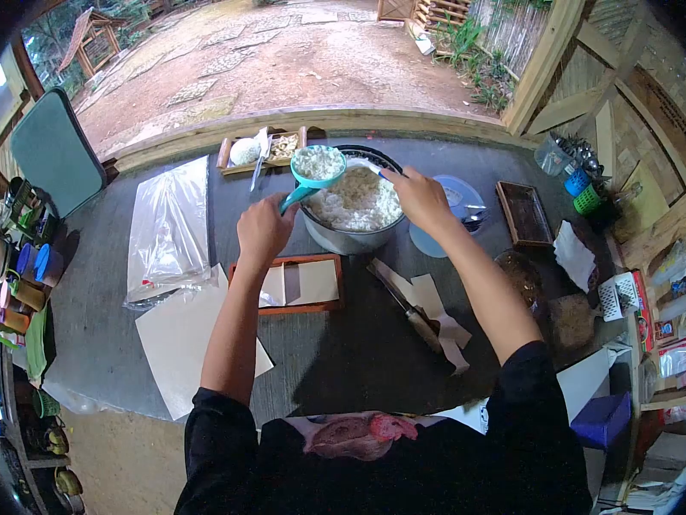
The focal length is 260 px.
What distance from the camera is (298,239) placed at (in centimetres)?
59.3

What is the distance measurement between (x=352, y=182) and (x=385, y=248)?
6.59 inches

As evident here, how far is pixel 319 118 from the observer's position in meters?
0.727

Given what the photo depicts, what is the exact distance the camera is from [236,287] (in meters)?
0.345

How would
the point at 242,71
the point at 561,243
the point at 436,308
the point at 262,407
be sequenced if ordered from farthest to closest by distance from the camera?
the point at 242,71 > the point at 561,243 > the point at 436,308 > the point at 262,407

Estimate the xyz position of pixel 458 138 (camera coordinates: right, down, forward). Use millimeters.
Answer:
(390, -408, 771)

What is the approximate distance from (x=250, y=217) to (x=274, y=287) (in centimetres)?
20.4

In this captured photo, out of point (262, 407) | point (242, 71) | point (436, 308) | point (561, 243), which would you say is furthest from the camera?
point (242, 71)

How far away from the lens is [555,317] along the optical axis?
0.517 m

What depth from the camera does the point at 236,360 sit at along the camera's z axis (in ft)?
1.035

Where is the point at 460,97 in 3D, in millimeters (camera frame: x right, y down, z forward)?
(1434, -1991, 2573)

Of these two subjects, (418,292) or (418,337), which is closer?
(418,337)

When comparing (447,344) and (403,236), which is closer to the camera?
(447,344)

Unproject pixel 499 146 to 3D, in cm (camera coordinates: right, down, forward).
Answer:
(57.1, -41.4, 78.1)

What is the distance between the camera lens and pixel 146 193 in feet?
2.121

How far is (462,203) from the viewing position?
0.564 meters

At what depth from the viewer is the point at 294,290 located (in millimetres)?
543

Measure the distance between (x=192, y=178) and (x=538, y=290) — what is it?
1.024 metres

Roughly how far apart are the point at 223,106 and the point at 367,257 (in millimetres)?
2877

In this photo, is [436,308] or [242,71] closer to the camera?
[436,308]

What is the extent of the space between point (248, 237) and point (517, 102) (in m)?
0.961

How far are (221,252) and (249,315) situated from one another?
302mm

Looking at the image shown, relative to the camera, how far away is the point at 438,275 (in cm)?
58.1
